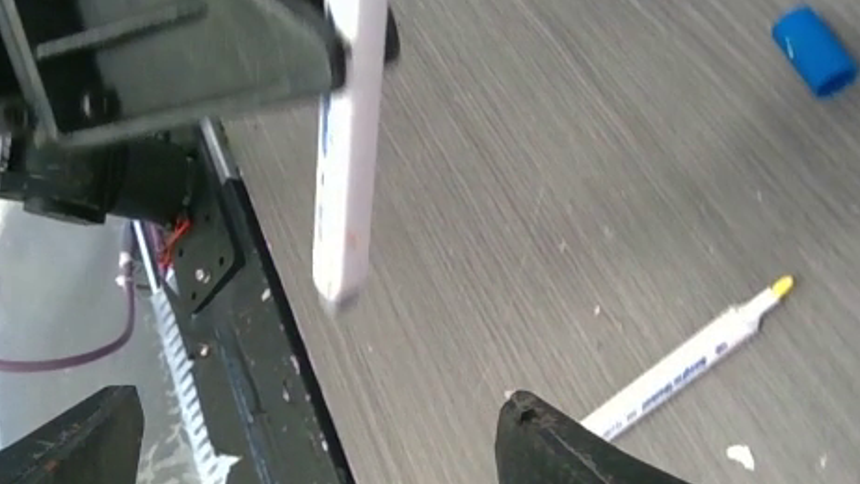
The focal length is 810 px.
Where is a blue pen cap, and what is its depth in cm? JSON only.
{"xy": [806, 41], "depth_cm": 28.0}
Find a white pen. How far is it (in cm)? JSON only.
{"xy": [736, 326], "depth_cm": 29.5}
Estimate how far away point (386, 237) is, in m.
0.45
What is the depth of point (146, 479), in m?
0.62
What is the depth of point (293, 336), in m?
0.51
